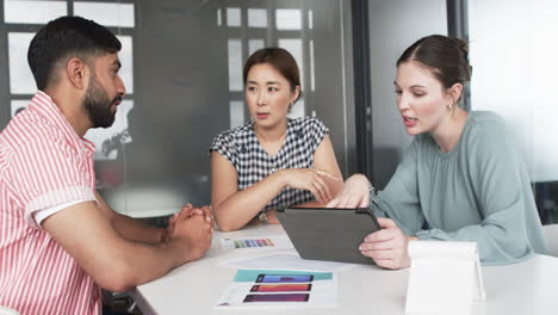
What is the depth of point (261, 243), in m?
1.867
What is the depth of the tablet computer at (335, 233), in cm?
142.6
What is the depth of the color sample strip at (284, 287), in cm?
126.7
